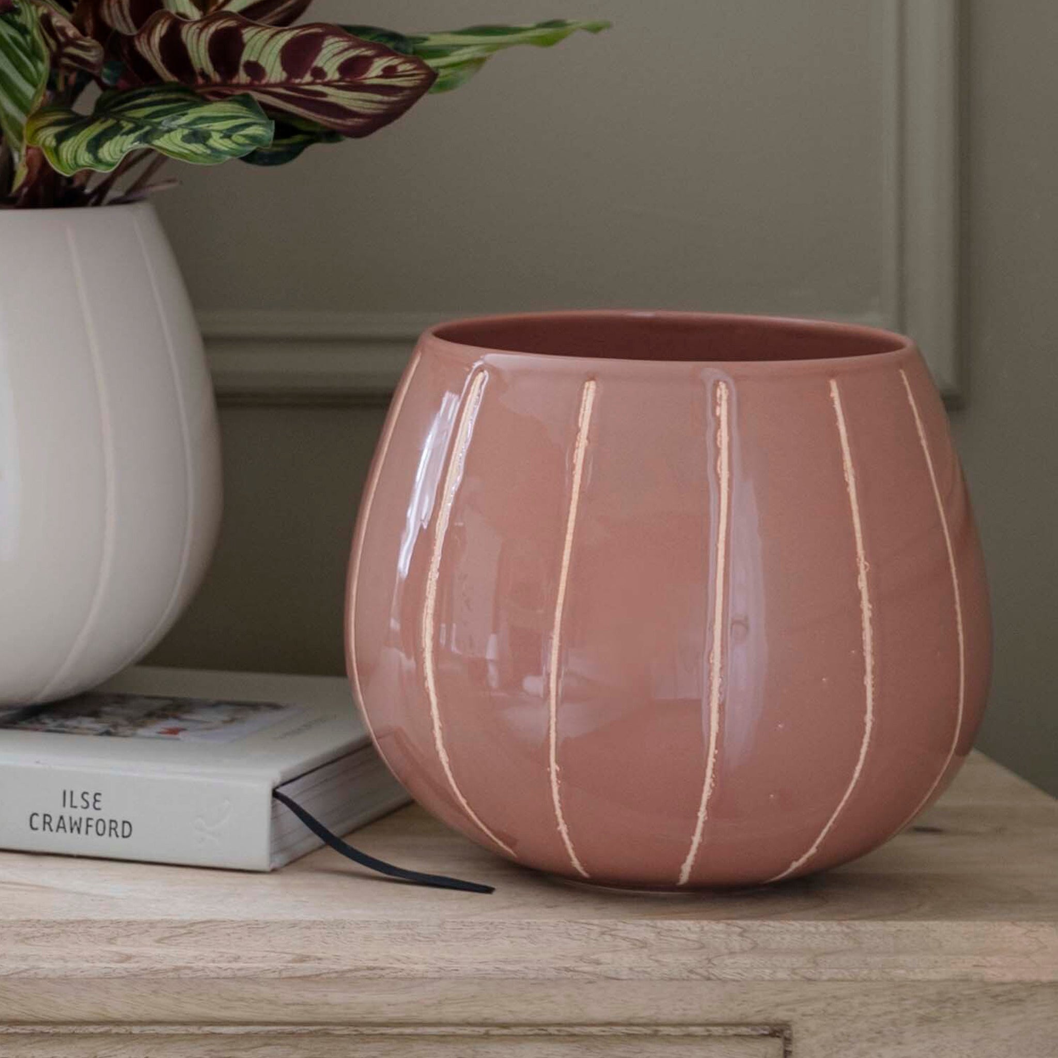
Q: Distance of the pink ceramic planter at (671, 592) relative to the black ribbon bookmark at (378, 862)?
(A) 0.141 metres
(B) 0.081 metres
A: (A)
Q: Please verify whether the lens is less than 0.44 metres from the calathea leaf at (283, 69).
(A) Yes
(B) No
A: (B)
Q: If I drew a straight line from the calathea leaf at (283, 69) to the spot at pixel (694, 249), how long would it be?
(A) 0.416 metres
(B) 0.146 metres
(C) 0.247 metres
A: (C)
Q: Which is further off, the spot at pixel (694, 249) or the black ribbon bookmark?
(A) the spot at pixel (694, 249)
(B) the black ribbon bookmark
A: (A)
